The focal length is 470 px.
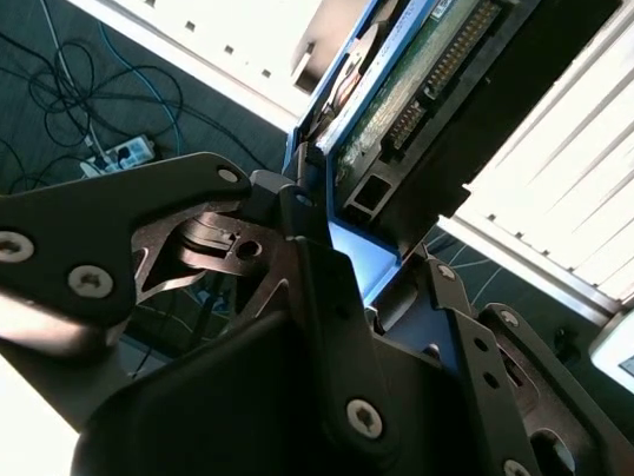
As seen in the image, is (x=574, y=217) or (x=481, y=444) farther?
(x=574, y=217)

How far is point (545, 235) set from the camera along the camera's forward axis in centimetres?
51.4

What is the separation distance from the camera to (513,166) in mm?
473

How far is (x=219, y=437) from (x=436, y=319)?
0.209 ft

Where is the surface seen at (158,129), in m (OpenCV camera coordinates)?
(-0.464, -0.320, 1.342)

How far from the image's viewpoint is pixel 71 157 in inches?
54.78

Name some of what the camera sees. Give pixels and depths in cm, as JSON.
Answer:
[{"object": "disk", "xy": [426, 85], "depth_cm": 11.9}]

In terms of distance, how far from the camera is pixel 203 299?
3.978 feet

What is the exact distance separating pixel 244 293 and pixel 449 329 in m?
0.05

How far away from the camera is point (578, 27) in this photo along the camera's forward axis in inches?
4.14

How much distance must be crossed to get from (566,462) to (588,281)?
1.689 feet

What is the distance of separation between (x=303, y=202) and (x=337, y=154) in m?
0.05

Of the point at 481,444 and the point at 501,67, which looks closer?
the point at 481,444

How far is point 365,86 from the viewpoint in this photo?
155 millimetres

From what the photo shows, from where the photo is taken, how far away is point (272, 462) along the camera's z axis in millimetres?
63

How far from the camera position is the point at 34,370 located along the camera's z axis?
0.211 ft

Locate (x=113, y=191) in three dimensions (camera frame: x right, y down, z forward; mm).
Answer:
(-38, -9, 86)

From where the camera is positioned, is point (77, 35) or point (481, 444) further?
point (77, 35)
